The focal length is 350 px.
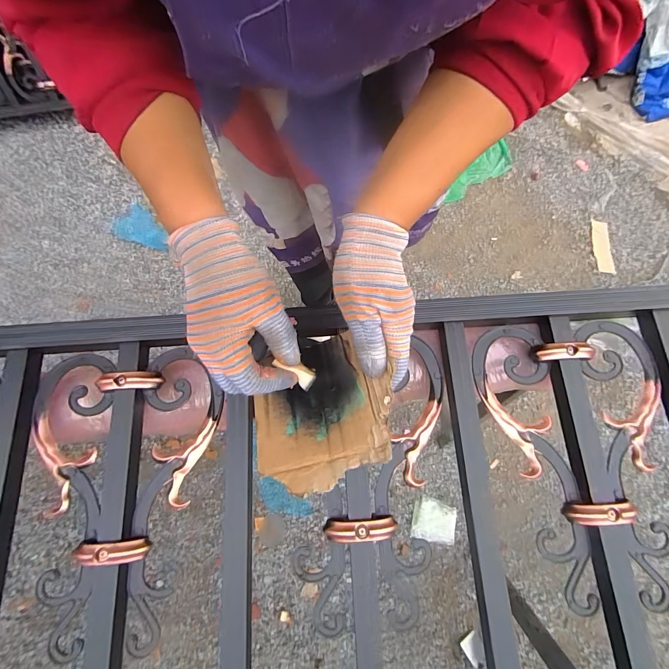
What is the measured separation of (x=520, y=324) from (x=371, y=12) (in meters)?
0.393

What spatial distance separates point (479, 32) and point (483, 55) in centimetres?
1.4

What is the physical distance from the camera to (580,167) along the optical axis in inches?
52.52

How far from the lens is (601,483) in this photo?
0.390 m

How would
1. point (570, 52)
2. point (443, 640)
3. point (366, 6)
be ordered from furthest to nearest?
point (443, 640) → point (570, 52) → point (366, 6)

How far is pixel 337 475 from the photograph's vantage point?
27.6cm

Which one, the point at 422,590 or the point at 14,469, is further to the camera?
the point at 422,590

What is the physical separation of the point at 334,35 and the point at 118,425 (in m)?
0.425

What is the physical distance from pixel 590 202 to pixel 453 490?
46.05 inches

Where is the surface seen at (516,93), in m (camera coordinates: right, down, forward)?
(0.119, -0.157, 0.225)

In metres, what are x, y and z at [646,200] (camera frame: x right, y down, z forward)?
(1.170, -0.503, 1.295)

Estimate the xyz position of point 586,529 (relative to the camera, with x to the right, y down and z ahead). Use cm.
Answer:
(28.1, 21.8, 38.6)

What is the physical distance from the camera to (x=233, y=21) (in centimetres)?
19.2

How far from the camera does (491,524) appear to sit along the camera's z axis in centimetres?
37.3

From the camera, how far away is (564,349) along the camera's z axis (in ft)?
1.376

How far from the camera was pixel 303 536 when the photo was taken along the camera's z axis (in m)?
0.941

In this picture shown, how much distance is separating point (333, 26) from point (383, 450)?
27.4 cm

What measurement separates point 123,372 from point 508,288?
1.157m

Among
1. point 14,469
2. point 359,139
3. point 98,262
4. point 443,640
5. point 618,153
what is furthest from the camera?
point 618,153

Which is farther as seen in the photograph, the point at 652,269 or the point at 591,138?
the point at 591,138

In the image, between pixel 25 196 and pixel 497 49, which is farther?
pixel 25 196

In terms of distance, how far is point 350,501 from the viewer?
385 mm

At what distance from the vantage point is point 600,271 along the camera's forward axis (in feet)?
3.956
